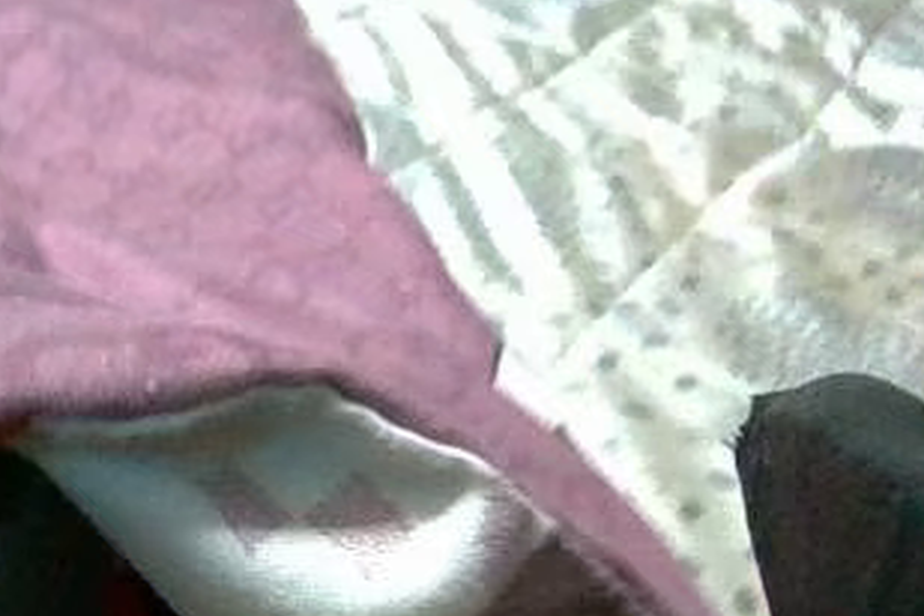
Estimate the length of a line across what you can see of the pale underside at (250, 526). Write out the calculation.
Actual size: about 1.9 cm
Edges: (169, 606), (370, 410)
Size in pixels = sqrt((370 - 169)^2 + (606 - 410)^2) = 281 px
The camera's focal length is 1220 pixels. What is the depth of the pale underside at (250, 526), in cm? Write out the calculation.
Distance from the camera = focal length * actual size / size in pixels = 1220 * 1.9 / 281 = 8.2 cm
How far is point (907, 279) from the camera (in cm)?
38.3
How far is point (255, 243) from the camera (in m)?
0.318
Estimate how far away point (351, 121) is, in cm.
39.2
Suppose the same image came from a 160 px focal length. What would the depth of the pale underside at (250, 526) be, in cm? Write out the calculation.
Distance from the camera = focal length * actual size / size in pixels = 160 * 1.9 / 281 = 1.1 cm
